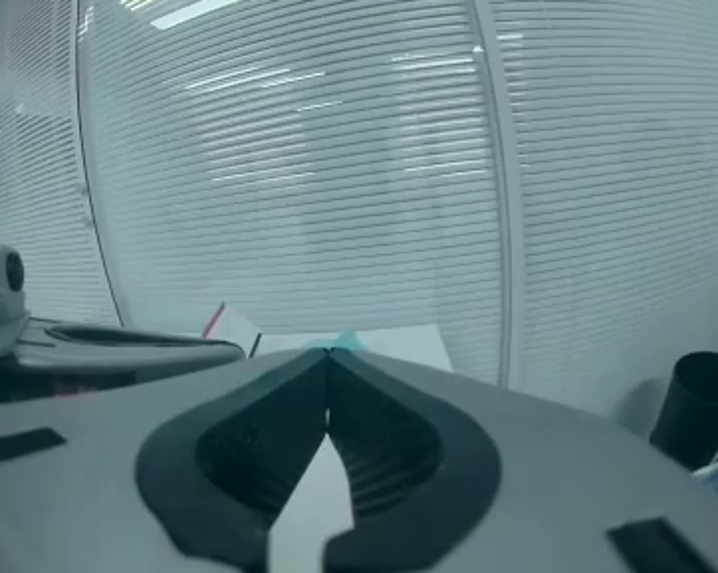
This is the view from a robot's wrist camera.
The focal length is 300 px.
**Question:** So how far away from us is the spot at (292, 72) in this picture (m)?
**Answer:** 0.500 metres

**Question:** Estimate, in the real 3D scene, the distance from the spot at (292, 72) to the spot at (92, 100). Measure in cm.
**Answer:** 61.5 centimetres

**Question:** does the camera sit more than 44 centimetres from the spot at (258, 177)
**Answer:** yes

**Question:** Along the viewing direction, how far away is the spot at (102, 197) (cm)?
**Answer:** 64.4 centimetres

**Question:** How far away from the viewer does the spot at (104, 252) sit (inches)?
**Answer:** 27.9 inches

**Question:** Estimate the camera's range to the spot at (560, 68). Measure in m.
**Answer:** 0.452 metres

